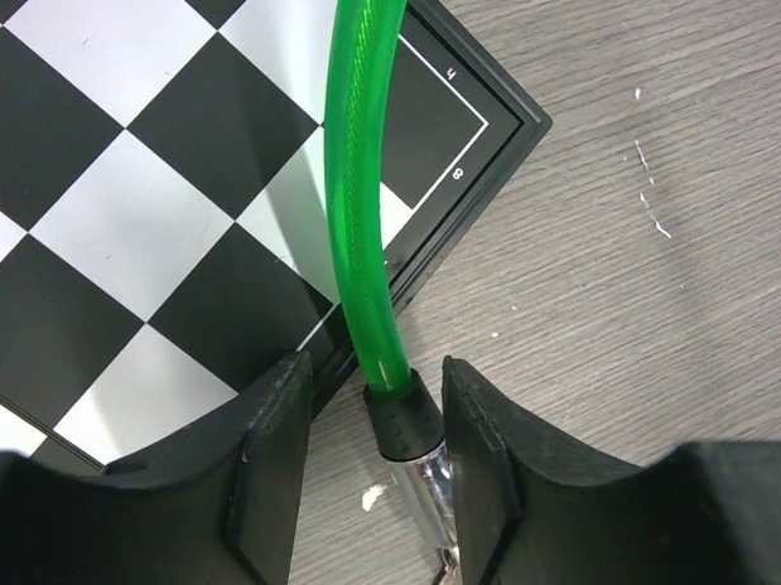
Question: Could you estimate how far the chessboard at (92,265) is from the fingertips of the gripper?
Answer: about 7.7 cm

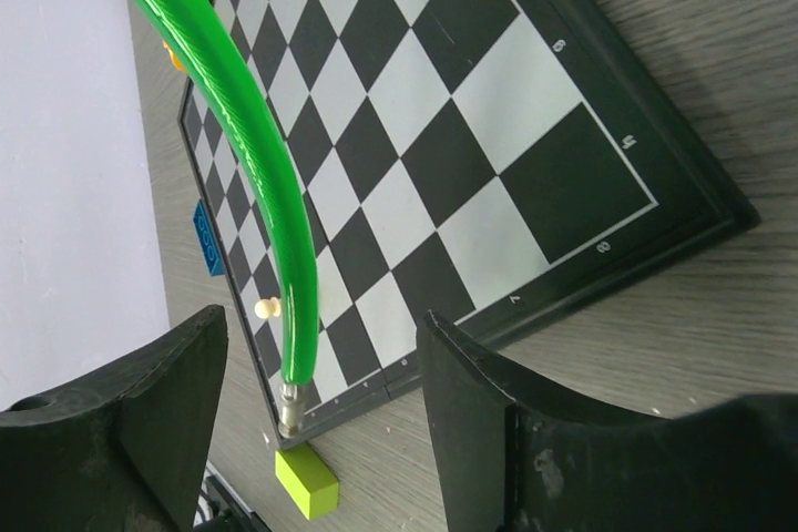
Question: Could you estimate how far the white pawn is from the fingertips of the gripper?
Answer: about 12.2 cm

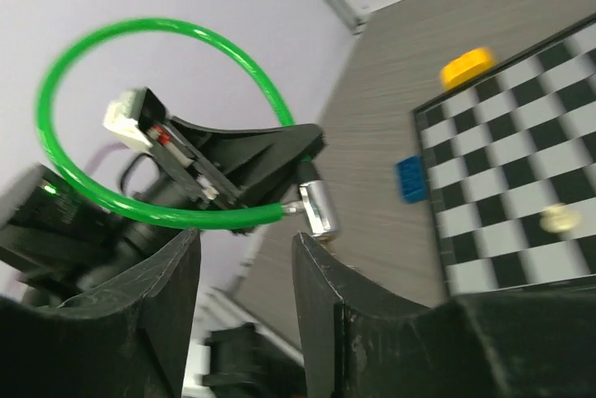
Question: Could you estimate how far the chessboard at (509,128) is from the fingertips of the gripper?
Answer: about 42.2 cm

